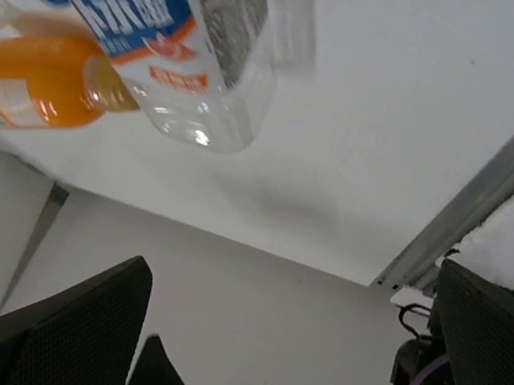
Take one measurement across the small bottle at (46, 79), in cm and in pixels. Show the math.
Physical size ≈ 5.9 cm
Endpoints: (46, 38), (46, 128)
Size in pixels = 128 − 38 = 90 px
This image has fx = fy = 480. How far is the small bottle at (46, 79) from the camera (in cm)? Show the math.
Depth = focal length × physical size / size in pixels = 480 × 5.9 / 90 = 31.5 cm
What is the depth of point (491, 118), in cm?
25.9
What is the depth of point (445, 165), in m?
0.33
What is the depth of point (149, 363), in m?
0.53
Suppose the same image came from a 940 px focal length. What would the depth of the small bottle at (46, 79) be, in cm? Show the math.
Depth = focal length × physical size / size in pixels = 940 × 5.9 / 90 = 61.6 cm
